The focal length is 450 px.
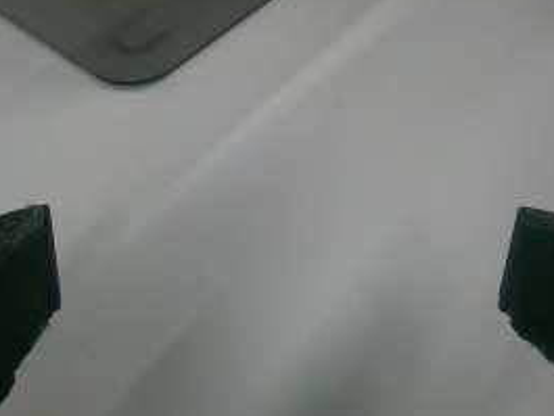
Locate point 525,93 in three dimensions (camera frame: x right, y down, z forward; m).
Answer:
(0.102, -0.048, 0.195)

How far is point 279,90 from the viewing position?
183 mm

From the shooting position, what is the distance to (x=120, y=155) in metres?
0.159

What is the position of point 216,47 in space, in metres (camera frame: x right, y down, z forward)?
(-0.027, -0.071, 0.195)

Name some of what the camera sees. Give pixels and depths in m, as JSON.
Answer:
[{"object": "box", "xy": [130, 13], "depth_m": 0.202}]

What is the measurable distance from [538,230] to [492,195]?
95 millimetres

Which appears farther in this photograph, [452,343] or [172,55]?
[172,55]

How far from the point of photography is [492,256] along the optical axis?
15.0 cm

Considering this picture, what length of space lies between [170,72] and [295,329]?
0.117m

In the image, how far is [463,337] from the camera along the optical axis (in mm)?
134

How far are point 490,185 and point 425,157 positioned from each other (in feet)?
0.077

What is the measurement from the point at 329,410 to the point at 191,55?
14.6cm

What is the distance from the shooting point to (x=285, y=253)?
143 millimetres

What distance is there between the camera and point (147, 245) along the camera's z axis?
141 millimetres

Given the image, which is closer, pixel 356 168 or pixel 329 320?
pixel 329 320

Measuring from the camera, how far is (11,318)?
0.225 feet

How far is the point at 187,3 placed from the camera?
8.25 inches

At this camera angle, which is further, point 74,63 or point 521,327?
point 74,63
